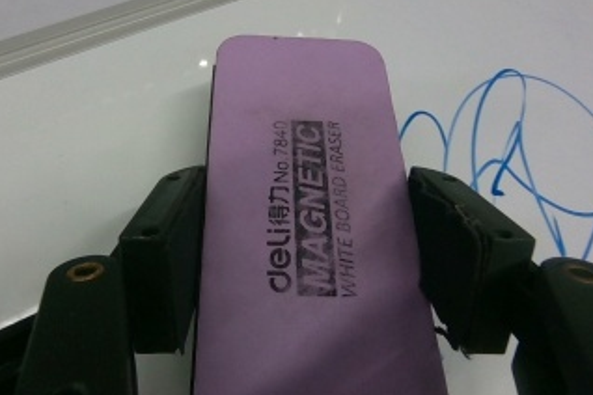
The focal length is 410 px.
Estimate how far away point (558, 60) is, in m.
0.166
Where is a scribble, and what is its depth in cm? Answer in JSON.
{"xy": [511, 166], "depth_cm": 14.0}
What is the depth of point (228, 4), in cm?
17.0
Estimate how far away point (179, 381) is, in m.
0.105
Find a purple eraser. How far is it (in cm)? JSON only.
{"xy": [316, 338], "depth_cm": 7.8}
